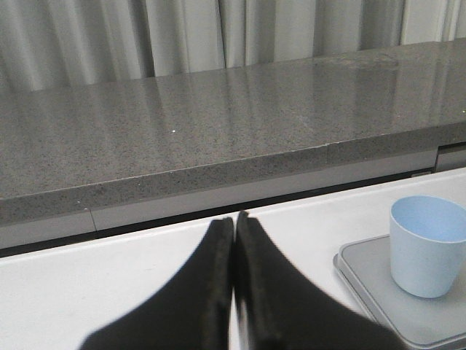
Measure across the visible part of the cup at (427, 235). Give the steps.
Real span: about 10.0 cm
Opposite edges: (427, 196), (427, 297)
Apparent span = 297 - 196 = 101 px
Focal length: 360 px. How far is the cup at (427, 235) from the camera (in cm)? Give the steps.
Depth = focal length * real span / apparent span = 360 * 10.0 / 101 = 35.6 cm
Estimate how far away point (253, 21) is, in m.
1.073
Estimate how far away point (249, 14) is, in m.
1.063
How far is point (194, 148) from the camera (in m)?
0.587
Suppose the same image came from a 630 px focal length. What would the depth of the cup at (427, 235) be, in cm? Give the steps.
Depth = focal length * real span / apparent span = 630 * 10.0 / 101 = 62.4 cm
